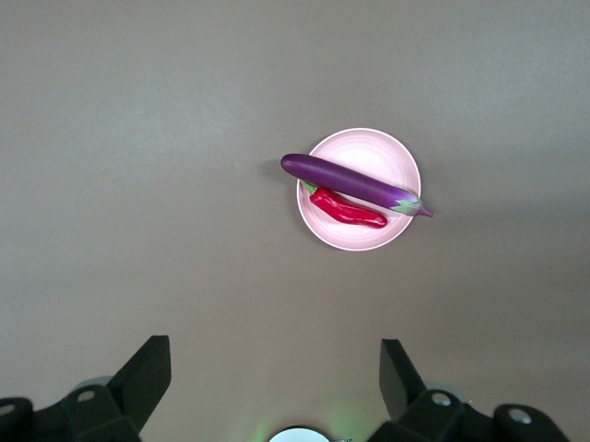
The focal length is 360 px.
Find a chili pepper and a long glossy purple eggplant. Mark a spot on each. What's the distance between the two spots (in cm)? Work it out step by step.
Chili pepper: pixel (347, 212), depth ≈ 56.4 cm
Long glossy purple eggplant: pixel (335, 177), depth ≈ 53.1 cm
Difference across the image ≈ 5.5 cm
Depth difference = 56.4 − 53.1 = 3.3 cm
Distance = √(difference across the image² + depth difference²) = √(5.5² + 3.3²) = 6.4 cm
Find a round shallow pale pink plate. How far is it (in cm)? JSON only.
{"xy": [367, 151], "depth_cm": 58.1}
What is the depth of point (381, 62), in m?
0.56
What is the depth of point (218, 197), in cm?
60.8
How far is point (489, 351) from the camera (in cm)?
65.1
